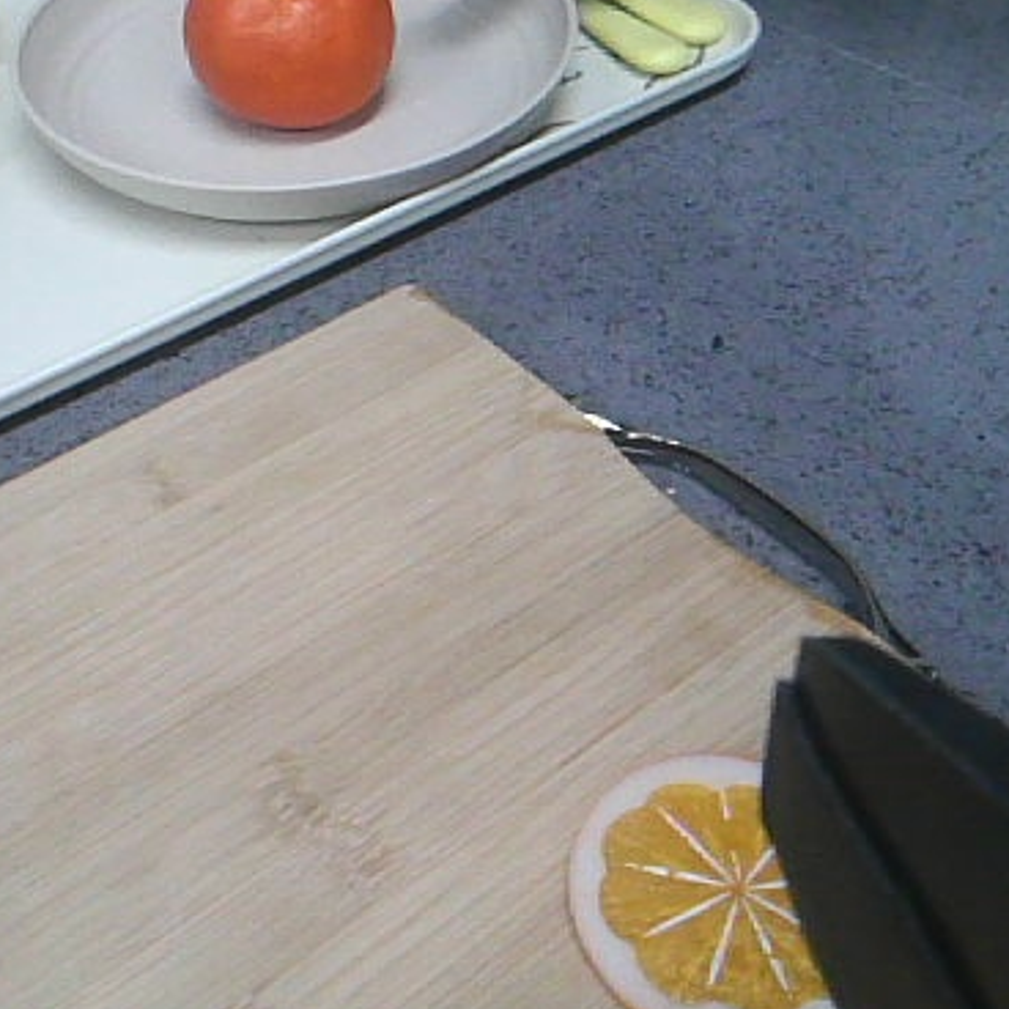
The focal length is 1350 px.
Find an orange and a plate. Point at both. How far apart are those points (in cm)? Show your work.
Orange: pixel (292, 26), depth ≈ 43.2 cm
Plate: pixel (116, 100), depth ≈ 50.0 cm
Gap in the image plane ≈ 6.9 cm
Depth gap = 50.0 - 43.2 = 6.8 cm
Total distance = sqrt(gap in the image plane^2 + depth gap^2) = sqrt(6.9^2 + 6.8^2) = 9.7 cm
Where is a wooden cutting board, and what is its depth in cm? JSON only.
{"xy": [316, 648], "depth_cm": 29.4}
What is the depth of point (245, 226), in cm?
43.3
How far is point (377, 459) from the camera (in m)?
0.34
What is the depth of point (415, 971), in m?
0.24
